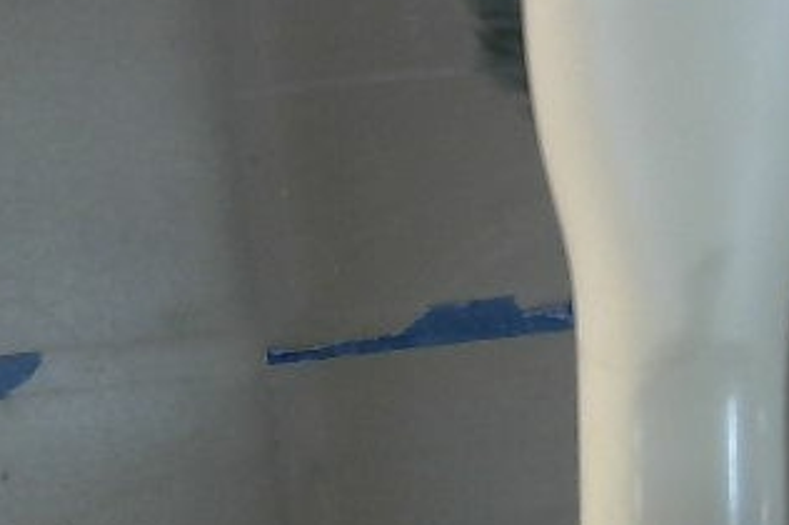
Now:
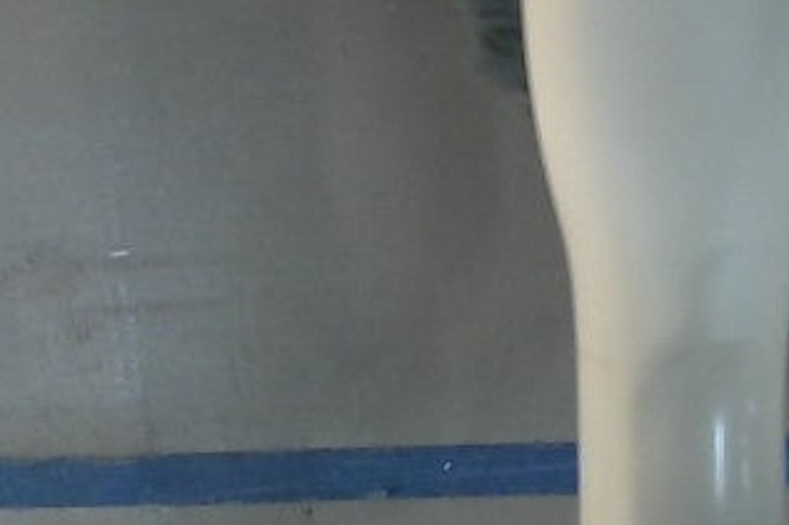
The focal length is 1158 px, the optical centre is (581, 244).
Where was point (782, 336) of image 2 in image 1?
moved
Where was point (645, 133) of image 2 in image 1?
moved
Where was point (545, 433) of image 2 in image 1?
out of view
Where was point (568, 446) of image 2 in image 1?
out of view
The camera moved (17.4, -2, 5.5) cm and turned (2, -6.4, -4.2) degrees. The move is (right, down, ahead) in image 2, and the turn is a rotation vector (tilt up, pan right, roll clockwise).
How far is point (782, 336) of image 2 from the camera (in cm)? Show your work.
Same point in image 1: it moved, so can't triangulate
Depth by eye ≈ 13.0 cm
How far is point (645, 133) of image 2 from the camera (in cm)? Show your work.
Same point in image 1: it moved, so can't triangulate
Depth by eye ≈ 11.7 cm
